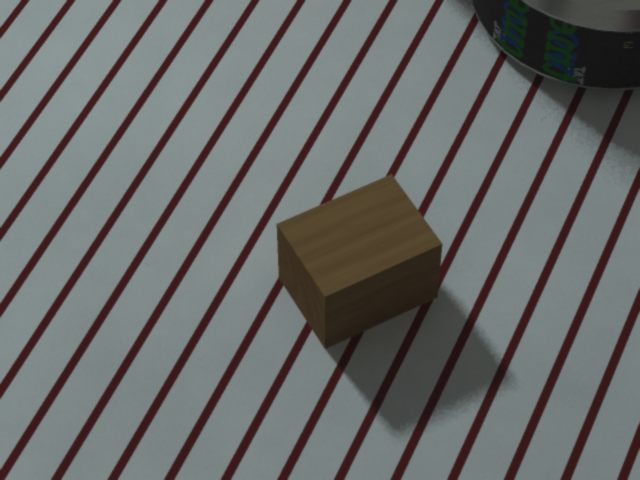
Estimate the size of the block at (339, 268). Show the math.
Real span ≈ 4.6 cm
Endpoints: (288, 292), (429, 227)
Apparent span = sqrt((429 - 288)^2 + (292 - 227)^2) = 155 px
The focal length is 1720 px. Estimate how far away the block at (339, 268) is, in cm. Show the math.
Distance = focal length * real span / apparent span = 1720 * 4.6 / 155 = 51.0 cm
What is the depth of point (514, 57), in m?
0.537
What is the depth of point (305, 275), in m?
0.467
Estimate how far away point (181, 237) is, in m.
0.502
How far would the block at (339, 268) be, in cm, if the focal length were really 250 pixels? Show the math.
Distance = focal length * real span / apparent span = 250 * 4.6 / 155 = 7.4 cm
